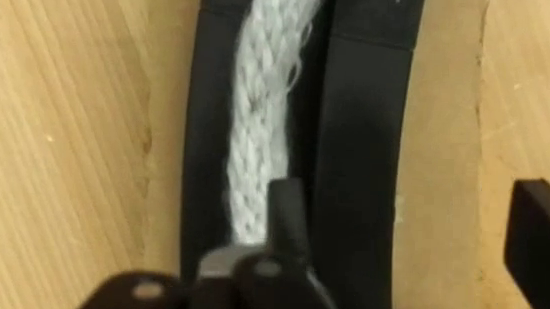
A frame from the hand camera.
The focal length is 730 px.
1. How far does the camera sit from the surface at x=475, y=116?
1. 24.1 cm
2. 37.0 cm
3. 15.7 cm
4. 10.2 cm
1
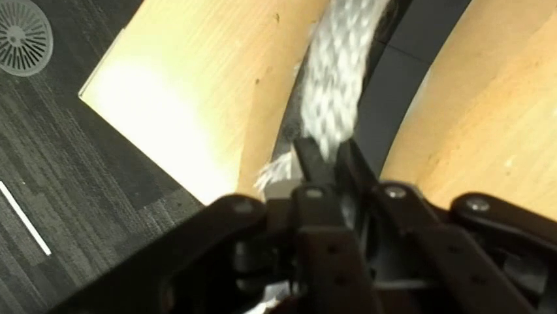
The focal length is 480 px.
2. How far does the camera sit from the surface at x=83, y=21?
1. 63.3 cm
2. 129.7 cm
2
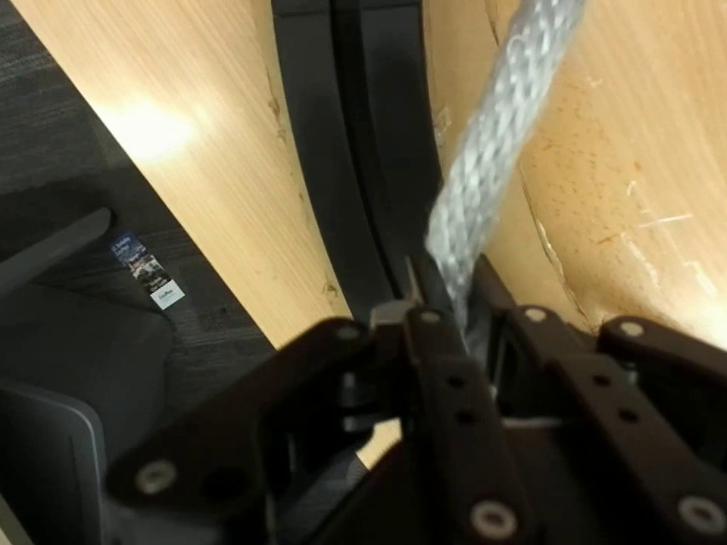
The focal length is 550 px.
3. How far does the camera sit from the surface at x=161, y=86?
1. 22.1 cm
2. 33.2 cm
2
